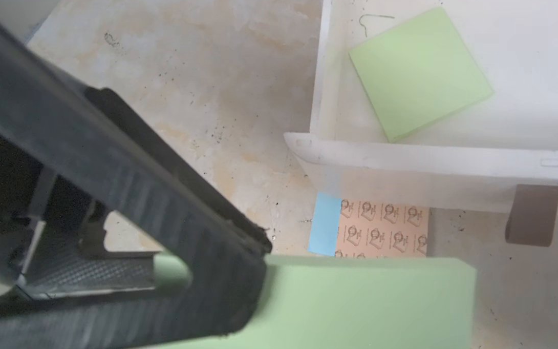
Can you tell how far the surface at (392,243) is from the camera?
286 millimeters
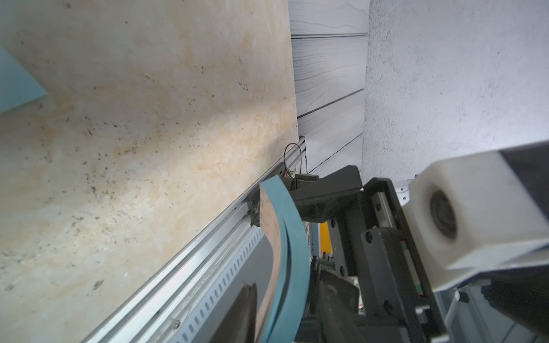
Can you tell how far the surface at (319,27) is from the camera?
561 millimeters
